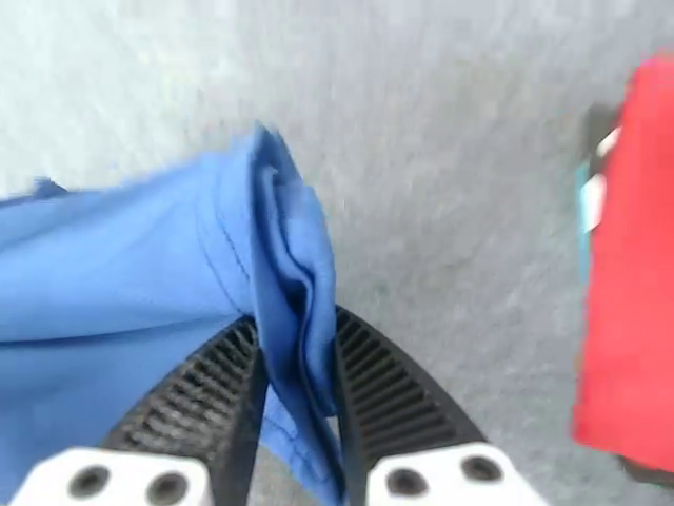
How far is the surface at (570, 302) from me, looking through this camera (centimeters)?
23.6 centimeters

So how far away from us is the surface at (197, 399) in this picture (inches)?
3.7 inches

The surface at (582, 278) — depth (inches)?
9.2 inches

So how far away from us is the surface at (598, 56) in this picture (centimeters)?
23.5 centimeters

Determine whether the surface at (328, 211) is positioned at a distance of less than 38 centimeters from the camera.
yes

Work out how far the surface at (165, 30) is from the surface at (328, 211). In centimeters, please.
16.5 centimeters

